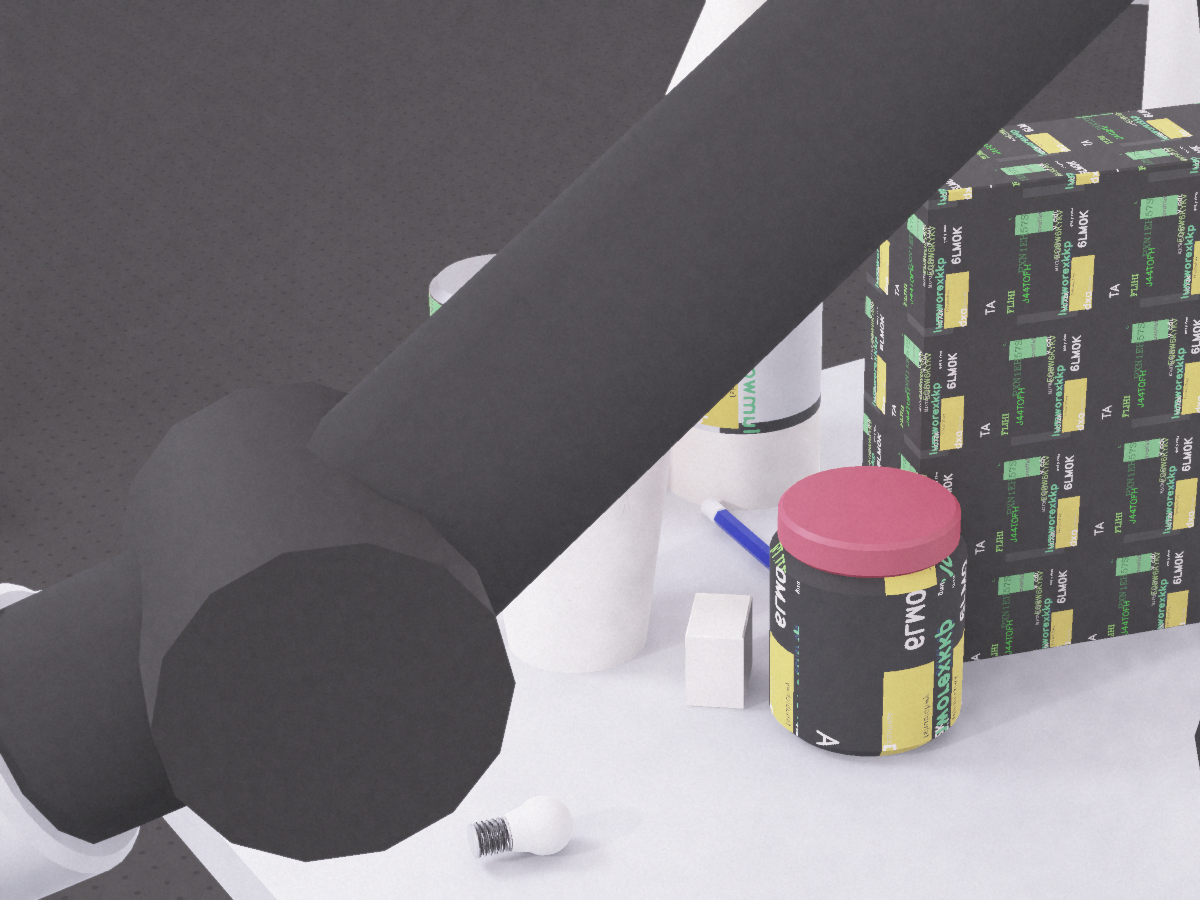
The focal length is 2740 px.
[request] What distance separates the bulb located at (524, 829) from the camera?
[reply] 103.2 cm.
[request] What distance separates the jar located at (867, 610) from the camera?
[reply] 106.7 cm.
[request] What distance separates the block located at (719, 650) from the camera?
[reply] 112.6 cm.
[request] What distance separates the spot at pixel (808, 510) from the camera?
[reply] 108.7 cm.
